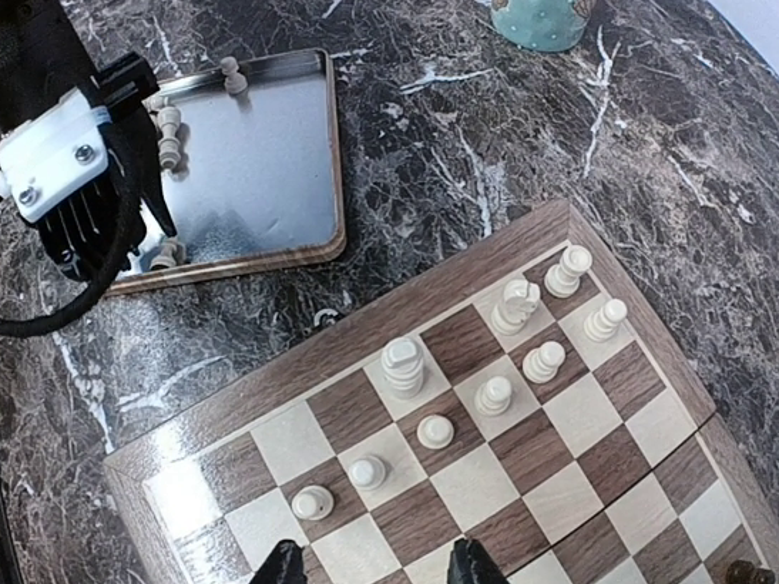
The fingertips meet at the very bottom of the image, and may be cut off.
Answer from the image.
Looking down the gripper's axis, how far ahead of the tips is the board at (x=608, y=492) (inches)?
That'd be 3.2 in.
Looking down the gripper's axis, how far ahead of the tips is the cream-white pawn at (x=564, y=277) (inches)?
That'd be 5.7 in.
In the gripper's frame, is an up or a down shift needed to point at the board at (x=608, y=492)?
In the tool frame, the vertical direction toward the board at (x=608, y=492) is down.
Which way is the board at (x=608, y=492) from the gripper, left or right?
Hmm, right.
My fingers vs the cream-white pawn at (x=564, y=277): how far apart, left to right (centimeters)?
Roughly 8.8 cm to the right for the cream-white pawn at (x=564, y=277).
